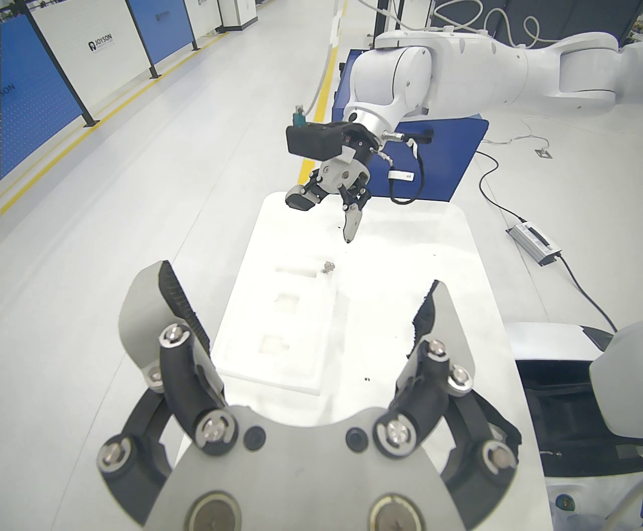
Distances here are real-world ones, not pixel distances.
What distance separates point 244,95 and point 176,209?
1.966 metres

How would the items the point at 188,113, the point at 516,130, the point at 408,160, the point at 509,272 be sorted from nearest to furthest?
1. the point at 408,160
2. the point at 509,272
3. the point at 516,130
4. the point at 188,113

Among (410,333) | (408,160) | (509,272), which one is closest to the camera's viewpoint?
(410,333)

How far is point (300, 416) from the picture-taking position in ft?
1.349

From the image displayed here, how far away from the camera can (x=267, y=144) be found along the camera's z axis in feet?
6.870

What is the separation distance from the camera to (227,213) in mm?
1603

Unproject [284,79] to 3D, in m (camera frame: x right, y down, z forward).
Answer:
(-0.304, -2.439, 2.997)

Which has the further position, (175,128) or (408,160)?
(175,128)

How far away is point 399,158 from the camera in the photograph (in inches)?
27.55

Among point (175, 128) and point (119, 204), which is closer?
point (119, 204)

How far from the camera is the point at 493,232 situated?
1.468 metres

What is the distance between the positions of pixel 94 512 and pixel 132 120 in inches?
129.68

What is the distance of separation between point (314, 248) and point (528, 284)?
4.396 ft

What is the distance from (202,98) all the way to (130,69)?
4.129 feet

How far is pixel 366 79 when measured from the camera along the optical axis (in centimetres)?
33.0

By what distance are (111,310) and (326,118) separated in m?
2.410

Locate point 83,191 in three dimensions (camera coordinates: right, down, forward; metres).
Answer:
(-1.804, -0.625, 1.822)

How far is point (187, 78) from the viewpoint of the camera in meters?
3.243

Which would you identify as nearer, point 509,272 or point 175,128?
point 509,272

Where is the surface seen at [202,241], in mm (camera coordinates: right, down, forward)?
(-654, -176, 1474)

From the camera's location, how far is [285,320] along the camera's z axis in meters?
0.484

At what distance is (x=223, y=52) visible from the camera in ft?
12.874

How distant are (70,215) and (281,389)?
2.195m
